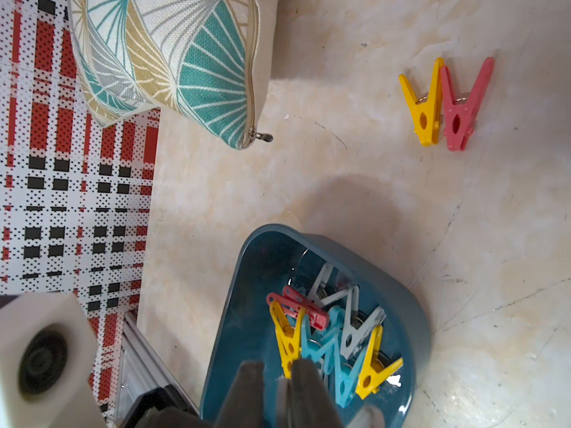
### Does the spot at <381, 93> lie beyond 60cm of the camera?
no

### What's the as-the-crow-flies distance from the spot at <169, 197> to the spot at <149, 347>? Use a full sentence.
The spot at <169, 197> and the spot at <149, 347> are 25.6cm apart.

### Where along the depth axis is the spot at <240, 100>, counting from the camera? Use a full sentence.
Seen from the camera, the spot at <240, 100> lies at a depth of 22.6cm.

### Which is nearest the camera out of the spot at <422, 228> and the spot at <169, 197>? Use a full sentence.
When the spot at <422, 228> and the spot at <169, 197> are compared by distance to the camera, the closer is the spot at <422, 228>.

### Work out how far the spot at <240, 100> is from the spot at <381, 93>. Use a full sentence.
Measured in 3D, the distance from the spot at <240, 100> to the spot at <381, 93> is 11.6cm.

